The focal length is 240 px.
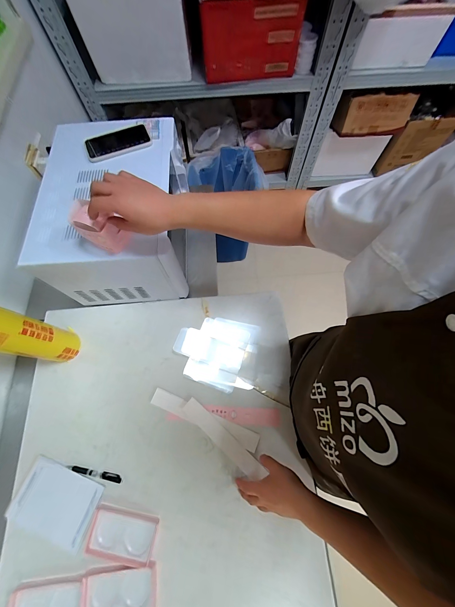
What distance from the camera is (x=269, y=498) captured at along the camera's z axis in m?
0.460

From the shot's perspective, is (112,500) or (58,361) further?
(58,361)

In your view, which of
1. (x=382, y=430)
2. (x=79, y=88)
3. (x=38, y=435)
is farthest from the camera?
(x=79, y=88)

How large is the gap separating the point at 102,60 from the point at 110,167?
90.7 cm

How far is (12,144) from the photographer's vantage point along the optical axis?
722 millimetres

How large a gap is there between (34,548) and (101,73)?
5.676 feet

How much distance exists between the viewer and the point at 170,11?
0.867 meters

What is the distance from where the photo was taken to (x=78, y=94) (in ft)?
3.506

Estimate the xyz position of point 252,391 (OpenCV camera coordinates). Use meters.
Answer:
(0.065, 0.232, 0.630)

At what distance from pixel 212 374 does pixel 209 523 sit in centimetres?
32.6

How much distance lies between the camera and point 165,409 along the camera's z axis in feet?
2.026

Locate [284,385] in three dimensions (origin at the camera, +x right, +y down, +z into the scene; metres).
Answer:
(0.151, 0.220, 0.636)

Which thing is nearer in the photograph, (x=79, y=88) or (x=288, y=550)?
(x=288, y=550)

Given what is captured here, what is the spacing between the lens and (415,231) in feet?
0.700

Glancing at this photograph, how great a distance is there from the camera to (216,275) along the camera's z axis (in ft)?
2.517

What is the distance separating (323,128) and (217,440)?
163.8 cm

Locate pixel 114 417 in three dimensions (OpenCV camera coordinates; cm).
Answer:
(-29.3, 29.6, 62.0)

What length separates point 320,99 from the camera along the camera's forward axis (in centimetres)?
118.8

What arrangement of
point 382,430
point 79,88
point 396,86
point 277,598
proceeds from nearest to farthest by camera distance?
point 382,430 → point 277,598 → point 79,88 → point 396,86

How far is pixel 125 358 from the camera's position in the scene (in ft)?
2.191

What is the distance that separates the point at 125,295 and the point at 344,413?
23.74 inches

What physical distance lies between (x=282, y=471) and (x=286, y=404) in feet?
0.539
